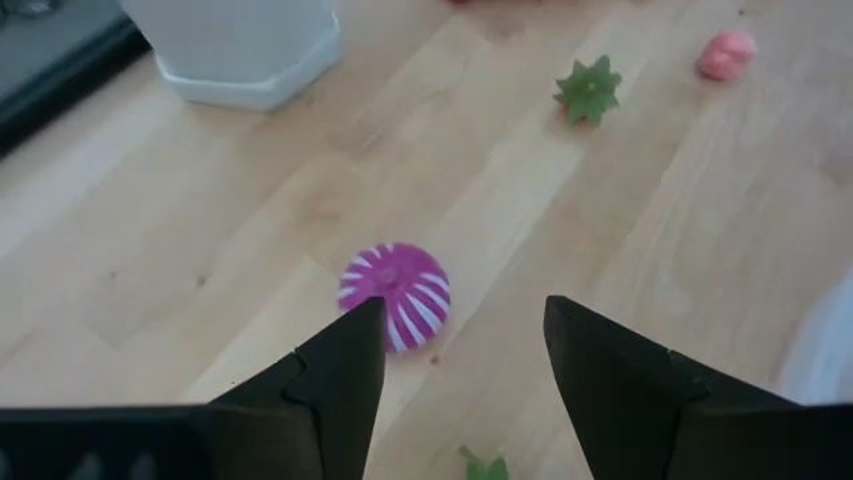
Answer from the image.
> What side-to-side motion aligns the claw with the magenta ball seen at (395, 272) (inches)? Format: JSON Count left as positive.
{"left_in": 1}
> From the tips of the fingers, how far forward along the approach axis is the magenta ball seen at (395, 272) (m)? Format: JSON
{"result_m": 0.09}
